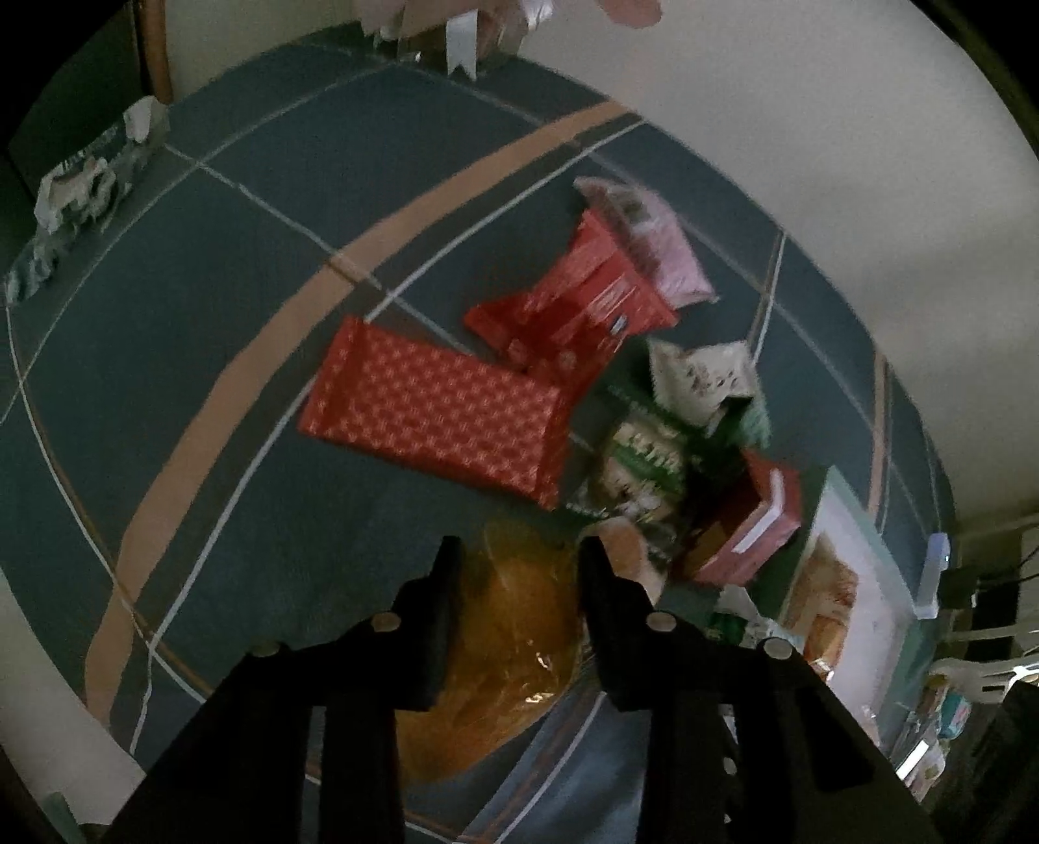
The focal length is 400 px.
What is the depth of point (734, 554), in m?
0.17
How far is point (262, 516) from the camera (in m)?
0.15
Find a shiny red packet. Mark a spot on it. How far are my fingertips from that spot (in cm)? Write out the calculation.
Where the fingertips would meet: at (516, 550), depth: about 13.1 cm
Shiny red packet: at (420, 406), depth: about 16.9 cm
Forward = object depth - fingertip depth = 16.9 - 13.1 = 3.8 cm
Right of the fingertips: about -4.2 cm
Down from the fingertips: about -5.2 cm
Distance = sqrt(forward^2 + right^2 + down^2) = sqrt(3.8^2 + (-4.2)^2 + (-5.2)^2) = 7.7 cm
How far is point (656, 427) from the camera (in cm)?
18.5
